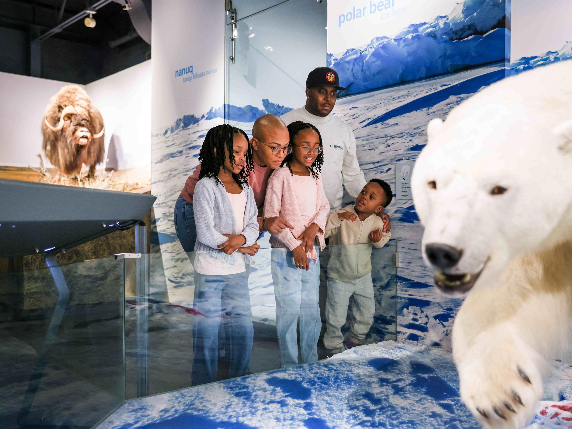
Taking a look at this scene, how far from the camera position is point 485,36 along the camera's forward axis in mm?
2393

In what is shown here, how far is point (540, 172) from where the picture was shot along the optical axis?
548mm

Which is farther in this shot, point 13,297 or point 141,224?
point 141,224

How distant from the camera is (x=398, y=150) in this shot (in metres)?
2.82

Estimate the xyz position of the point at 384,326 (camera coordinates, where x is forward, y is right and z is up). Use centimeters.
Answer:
(264, 58, -67)

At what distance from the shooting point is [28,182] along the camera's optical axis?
809 mm

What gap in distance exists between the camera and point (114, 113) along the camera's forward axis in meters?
5.49

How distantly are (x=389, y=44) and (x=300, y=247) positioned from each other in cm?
148

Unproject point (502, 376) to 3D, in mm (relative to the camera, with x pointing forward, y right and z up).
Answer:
(657, 323, -242)

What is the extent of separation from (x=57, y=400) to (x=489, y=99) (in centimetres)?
143

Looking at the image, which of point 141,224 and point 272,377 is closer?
point 141,224

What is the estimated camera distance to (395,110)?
282 cm

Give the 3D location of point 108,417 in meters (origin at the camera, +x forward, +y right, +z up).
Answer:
(1.57, -0.62, -0.71)

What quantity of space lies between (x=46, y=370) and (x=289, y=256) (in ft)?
3.74

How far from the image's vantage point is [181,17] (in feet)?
14.2

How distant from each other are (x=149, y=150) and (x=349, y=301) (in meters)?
3.56

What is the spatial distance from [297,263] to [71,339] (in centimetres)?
108

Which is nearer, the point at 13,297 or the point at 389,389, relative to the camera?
the point at 13,297

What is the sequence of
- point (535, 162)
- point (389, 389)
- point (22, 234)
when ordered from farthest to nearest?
1. point (389, 389)
2. point (22, 234)
3. point (535, 162)

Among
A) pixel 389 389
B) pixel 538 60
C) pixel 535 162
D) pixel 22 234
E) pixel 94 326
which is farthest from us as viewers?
pixel 538 60

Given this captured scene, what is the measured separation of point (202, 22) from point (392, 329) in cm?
323

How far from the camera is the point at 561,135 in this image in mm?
554

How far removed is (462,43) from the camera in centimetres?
248
